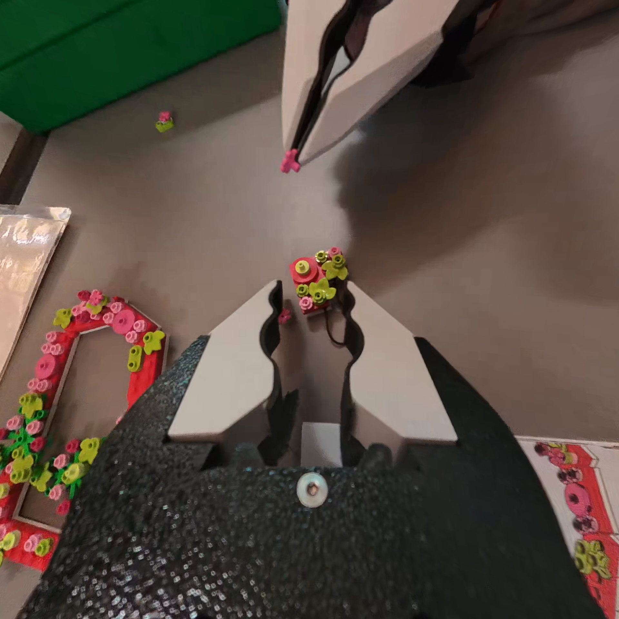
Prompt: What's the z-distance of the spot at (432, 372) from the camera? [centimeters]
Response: 8.0 centimeters

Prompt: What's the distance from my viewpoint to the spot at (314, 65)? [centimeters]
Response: 9.3 centimeters

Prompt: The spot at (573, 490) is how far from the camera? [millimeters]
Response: 109 millimeters

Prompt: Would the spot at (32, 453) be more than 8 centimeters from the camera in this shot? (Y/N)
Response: Y

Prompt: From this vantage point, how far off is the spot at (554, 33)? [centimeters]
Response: 16.9 centimeters

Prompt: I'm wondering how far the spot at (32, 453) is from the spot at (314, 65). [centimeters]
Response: 25.0 centimeters

